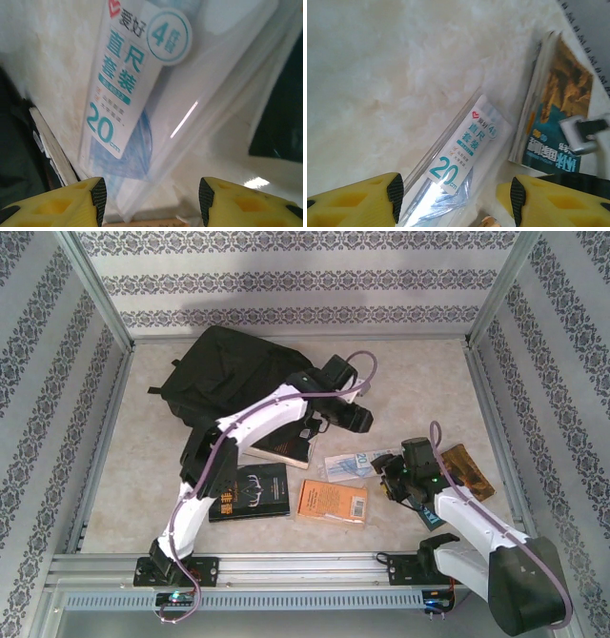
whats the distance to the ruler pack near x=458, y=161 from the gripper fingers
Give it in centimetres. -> 14.6
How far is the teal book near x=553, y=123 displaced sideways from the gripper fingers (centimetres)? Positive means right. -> +16.0
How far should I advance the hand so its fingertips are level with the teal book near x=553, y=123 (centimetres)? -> 20.1
